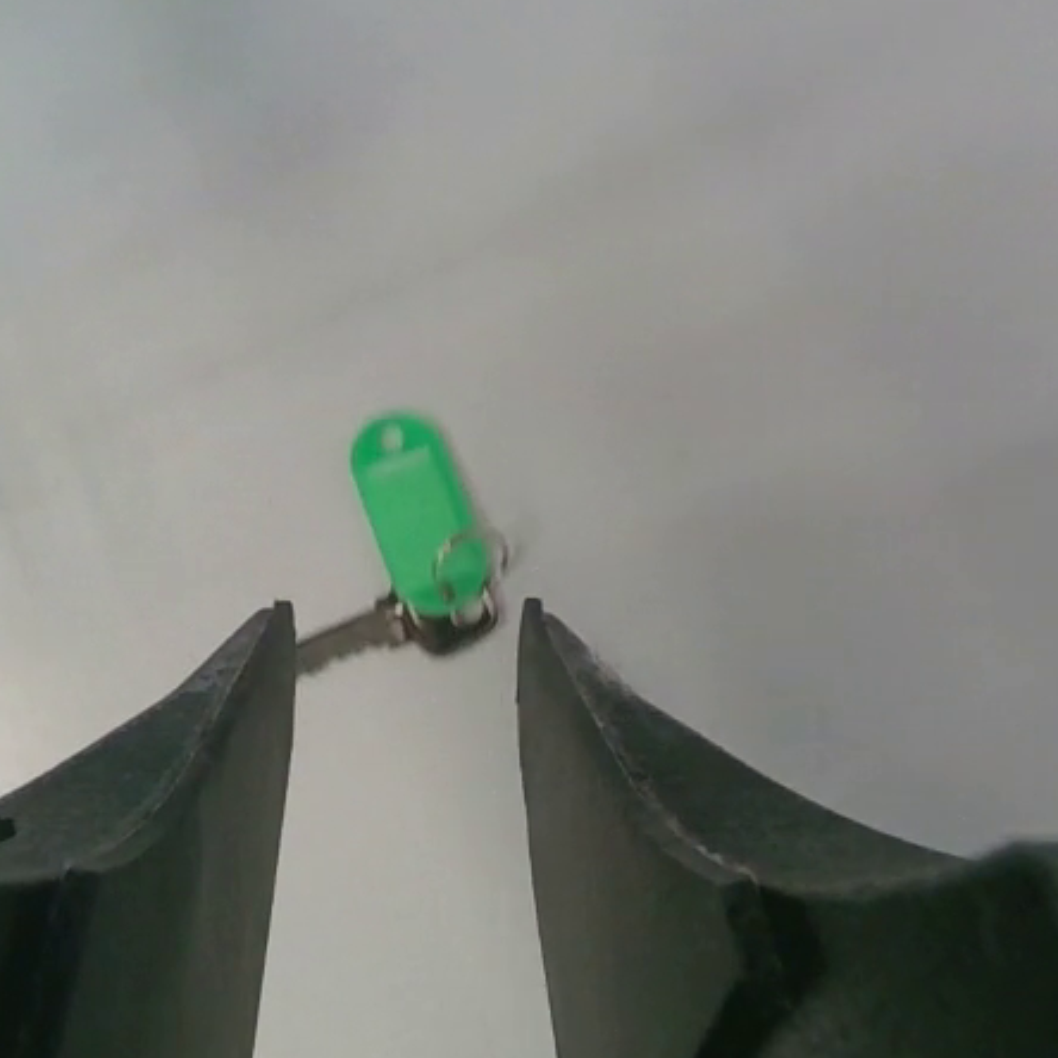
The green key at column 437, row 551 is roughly 0.9 inches across.
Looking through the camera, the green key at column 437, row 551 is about 9.2 inches away.
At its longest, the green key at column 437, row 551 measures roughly 1.9 inches.
